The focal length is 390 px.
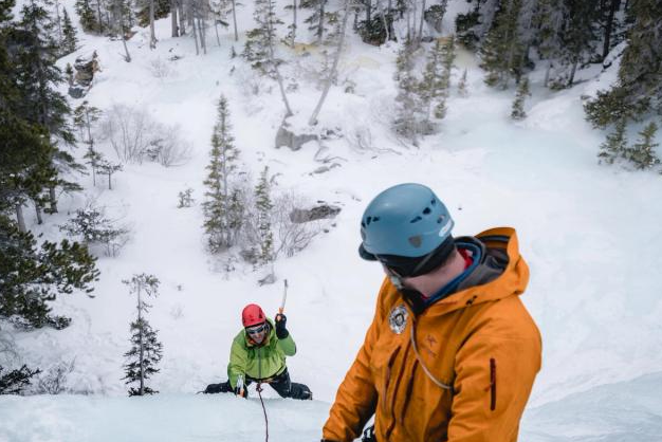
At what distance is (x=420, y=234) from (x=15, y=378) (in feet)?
32.0

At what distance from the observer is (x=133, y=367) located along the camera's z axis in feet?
28.3

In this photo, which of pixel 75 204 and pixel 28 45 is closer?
pixel 28 45

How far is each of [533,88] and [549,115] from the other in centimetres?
509

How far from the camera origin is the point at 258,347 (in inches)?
219

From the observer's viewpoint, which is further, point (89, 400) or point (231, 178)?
point (231, 178)

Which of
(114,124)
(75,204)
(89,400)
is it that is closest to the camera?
(89,400)

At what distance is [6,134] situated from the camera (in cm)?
661

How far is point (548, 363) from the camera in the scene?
30.8 ft

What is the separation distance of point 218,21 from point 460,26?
770 inches

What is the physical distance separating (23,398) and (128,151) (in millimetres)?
20896

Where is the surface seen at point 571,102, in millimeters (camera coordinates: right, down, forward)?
(11938, -5905, 19557)

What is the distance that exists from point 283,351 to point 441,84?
2059 cm

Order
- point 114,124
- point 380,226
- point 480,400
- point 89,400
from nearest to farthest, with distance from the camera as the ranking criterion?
point 480,400, point 380,226, point 89,400, point 114,124

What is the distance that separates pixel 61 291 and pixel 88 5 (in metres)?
42.3

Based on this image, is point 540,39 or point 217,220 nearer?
point 217,220

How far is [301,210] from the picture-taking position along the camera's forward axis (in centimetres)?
1654

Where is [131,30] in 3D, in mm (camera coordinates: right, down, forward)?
(-17680, -16929, 34724)

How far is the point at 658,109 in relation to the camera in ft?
50.3

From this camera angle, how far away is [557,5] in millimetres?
22194

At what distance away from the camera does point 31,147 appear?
6989 millimetres

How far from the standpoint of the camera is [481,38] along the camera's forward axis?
98.9 ft

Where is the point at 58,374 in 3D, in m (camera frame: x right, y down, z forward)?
(-6.43, 3.63, 9.24)
